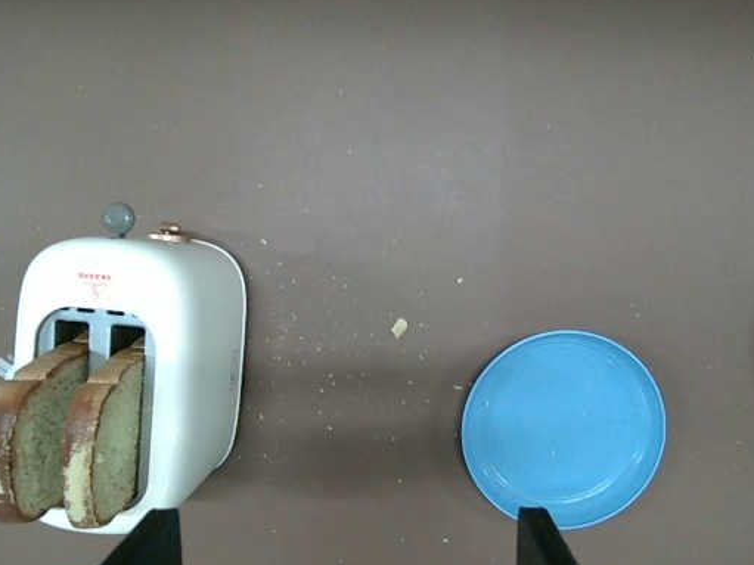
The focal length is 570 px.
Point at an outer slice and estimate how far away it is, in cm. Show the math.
Position in the image: (25, 409)
Edge pixels: (9, 521), (43, 354)
Size in pixels = √((43 − 9)² + (521 − 354)²) = 170 px
True size ≈ 10.7 cm
Distance from the camera = focal length × true size ÷ size in pixels = 570 × 10.7 ÷ 170 = 35.9 cm
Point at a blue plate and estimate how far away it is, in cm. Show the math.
Position in the image: (564, 430)
Edge pixels: (467, 406), (663, 449)
Size in pixels = √((663 − 467)² + (449 − 406)²) = 201 px
True size ≈ 19.5 cm
Distance from the camera = focal length × true size ÷ size in pixels = 570 × 19.5 ÷ 201 = 55.3 cm
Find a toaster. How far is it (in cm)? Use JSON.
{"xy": [167, 289], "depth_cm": 41.1}
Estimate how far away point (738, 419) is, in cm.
57.2
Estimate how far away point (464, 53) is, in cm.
54.7
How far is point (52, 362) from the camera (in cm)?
38.8
